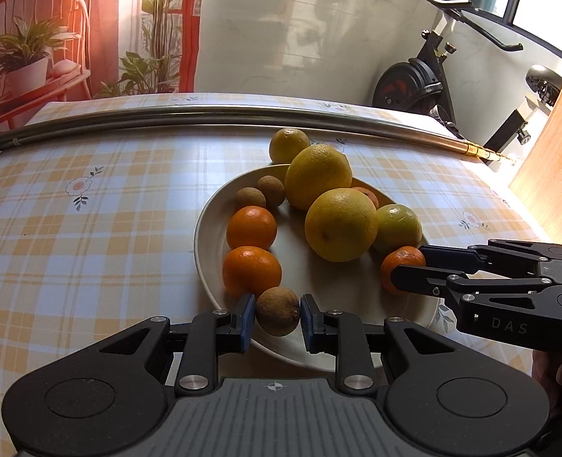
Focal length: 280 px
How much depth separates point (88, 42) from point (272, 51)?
approx. 666 mm
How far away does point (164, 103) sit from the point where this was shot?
approx. 390 mm
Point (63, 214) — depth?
approx. 206 mm
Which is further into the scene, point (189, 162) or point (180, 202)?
point (189, 162)
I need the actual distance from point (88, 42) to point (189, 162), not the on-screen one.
approx. 742 mm
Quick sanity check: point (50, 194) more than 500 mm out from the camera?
no
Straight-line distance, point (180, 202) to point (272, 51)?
approx. 1311 mm
